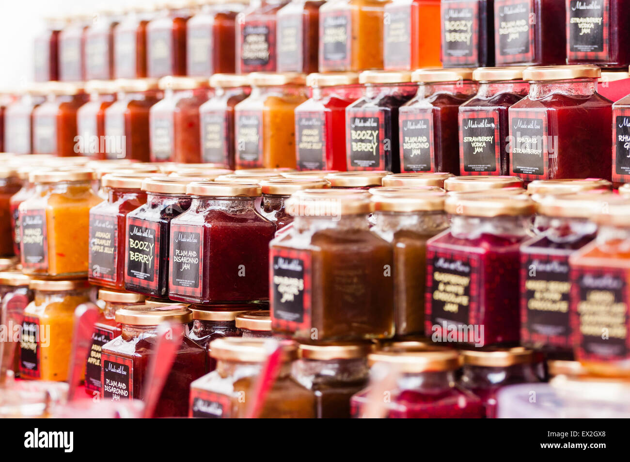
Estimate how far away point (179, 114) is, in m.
2.783
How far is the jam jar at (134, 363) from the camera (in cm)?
180.6
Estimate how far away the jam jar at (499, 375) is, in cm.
141.7
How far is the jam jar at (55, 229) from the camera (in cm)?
229.3
